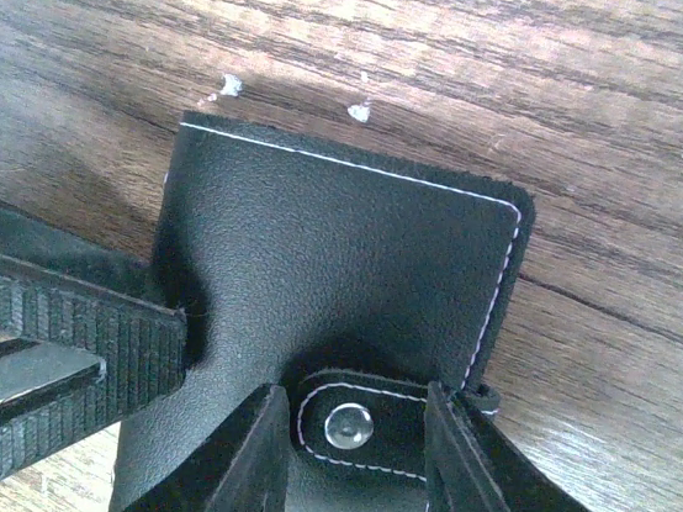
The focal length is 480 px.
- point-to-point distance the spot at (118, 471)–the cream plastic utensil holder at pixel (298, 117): No cream plastic utensil holder in view
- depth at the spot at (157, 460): 11 cm
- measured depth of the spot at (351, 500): 10 cm
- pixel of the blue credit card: Not in view
